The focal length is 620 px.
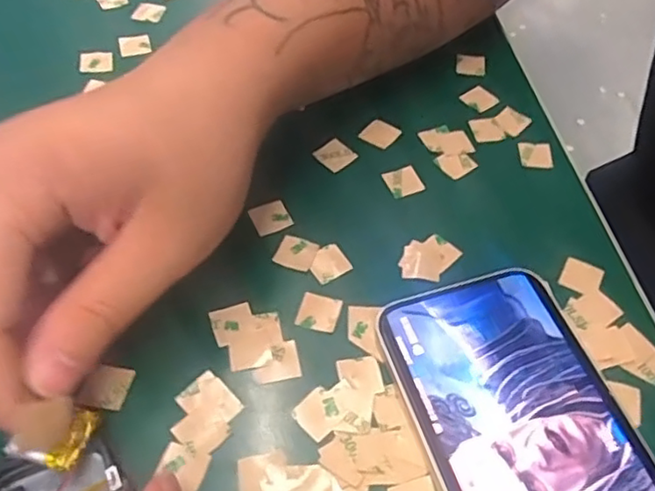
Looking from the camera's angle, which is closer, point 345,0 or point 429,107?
point 345,0

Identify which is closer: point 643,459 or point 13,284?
point 13,284

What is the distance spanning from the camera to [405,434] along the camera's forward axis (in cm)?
21.1

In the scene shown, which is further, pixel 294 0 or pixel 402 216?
pixel 402 216

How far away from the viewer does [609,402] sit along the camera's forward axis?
0.211m

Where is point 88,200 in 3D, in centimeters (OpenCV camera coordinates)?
(-6.7, -1.3, 18.1)

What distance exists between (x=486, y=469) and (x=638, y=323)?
0.303ft

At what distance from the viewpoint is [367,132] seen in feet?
0.979

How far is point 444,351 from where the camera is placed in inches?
8.73

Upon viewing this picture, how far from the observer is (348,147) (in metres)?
0.292

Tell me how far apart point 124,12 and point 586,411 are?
0.309m

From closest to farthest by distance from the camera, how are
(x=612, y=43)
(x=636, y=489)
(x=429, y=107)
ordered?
(x=636, y=489)
(x=429, y=107)
(x=612, y=43)

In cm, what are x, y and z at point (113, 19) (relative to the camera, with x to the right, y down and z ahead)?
(-11.7, -12.4, 35.0)

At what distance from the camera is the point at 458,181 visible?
0.923 feet

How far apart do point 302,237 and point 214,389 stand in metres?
0.073

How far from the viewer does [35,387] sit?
7.08 inches

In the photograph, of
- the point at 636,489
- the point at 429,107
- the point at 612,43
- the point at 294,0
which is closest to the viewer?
the point at 636,489

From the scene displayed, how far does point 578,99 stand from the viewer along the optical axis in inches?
57.51

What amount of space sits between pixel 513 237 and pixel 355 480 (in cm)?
12.4

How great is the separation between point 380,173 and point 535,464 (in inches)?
5.57

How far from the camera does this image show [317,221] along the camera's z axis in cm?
26.6

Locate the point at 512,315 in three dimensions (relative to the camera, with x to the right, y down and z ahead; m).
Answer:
(0.070, 0.026, 0.232)

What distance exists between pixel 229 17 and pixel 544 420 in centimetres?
18.0
